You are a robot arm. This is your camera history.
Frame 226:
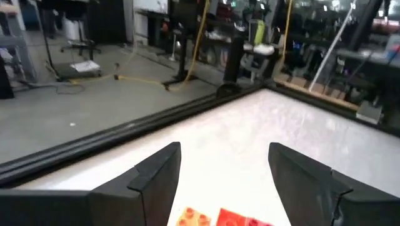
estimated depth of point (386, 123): 53.1 centimetres
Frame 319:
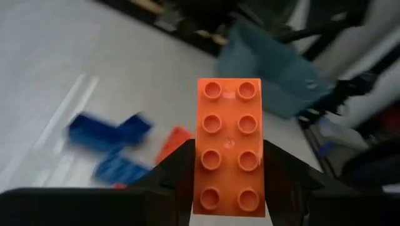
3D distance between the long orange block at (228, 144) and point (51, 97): 28.4 centimetres
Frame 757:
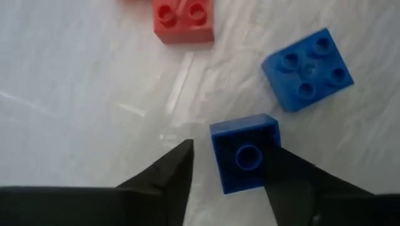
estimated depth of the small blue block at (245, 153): 10.0 centimetres
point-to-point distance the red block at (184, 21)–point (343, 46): 9.5 centimetres
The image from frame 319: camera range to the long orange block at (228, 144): 9.2 centimetres
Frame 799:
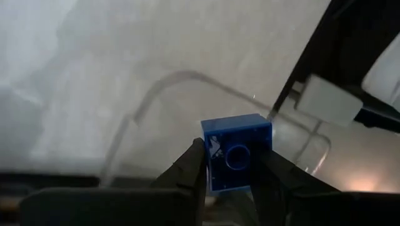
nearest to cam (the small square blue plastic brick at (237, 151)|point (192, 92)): the small square blue plastic brick at (237, 151)
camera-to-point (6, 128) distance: 20.0 centimetres
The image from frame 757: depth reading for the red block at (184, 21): 10.5 centimetres
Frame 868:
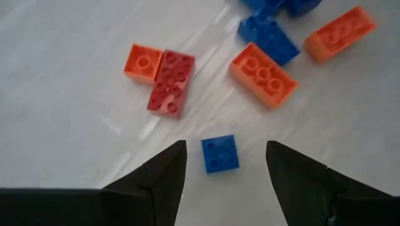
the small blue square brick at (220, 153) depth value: 18.8 centimetres
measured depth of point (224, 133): 21.6 centimetres
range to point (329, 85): 23.0 centimetres
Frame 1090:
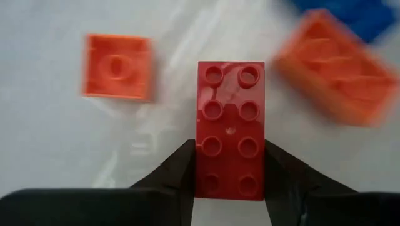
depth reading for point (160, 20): 12.9 centimetres
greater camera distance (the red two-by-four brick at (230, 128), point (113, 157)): point (113, 157)
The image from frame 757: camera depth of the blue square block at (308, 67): 9.8 centimetres
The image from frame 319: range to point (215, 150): 8.8 centimetres
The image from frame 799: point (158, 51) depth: 22.9 centimetres
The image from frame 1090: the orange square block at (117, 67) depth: 10.3 centimetres
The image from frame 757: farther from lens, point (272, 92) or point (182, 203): point (272, 92)
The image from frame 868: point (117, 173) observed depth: 20.6 centimetres
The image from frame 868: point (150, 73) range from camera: 20.2 centimetres
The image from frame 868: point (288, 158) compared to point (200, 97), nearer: point (288, 158)
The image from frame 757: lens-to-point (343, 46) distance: 12.0 centimetres
